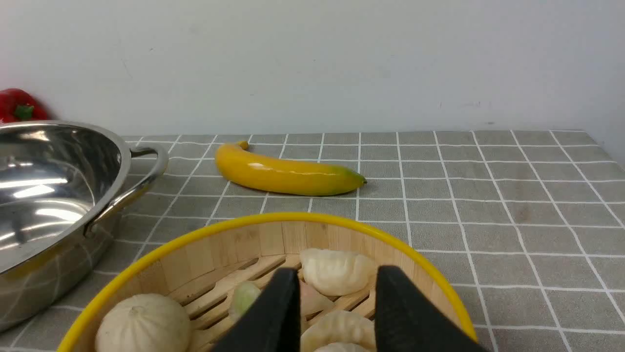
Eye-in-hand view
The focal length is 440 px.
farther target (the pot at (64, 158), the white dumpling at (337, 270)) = The pot
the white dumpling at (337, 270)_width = 3 centimetres
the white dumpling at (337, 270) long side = 5 centimetres
